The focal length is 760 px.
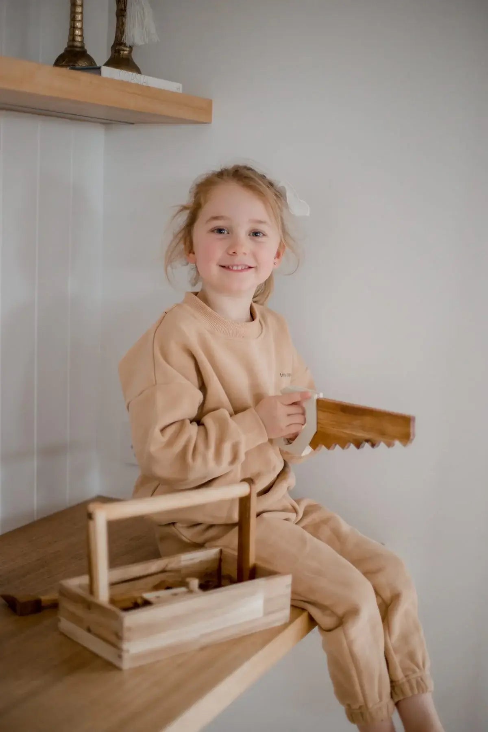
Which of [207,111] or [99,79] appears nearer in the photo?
[99,79]

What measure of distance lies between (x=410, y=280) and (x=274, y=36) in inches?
18.8

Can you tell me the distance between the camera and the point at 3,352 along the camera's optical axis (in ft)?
4.26

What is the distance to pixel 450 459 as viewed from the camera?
1236 millimetres

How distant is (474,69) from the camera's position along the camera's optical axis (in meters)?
1.16

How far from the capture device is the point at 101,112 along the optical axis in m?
1.25

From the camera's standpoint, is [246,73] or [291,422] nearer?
[291,422]

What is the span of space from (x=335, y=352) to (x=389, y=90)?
0.43 m

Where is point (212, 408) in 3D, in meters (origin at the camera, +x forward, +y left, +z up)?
(1.11, 0.05, -0.06)

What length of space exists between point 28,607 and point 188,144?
33.0 inches

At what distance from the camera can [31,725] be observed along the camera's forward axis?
752mm

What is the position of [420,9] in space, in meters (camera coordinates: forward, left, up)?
(1.18, -0.27, 0.55)

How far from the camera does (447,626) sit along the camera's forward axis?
50.2 inches

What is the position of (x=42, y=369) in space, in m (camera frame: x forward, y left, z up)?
(1.38, 0.36, -0.01)

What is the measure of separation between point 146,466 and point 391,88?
707mm

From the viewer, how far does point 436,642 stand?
1.29m

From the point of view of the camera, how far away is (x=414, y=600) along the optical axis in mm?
1069

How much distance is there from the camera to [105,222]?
149 centimetres

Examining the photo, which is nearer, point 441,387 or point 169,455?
point 169,455

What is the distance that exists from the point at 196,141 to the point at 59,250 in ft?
1.04

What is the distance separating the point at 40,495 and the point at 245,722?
1.90 feet
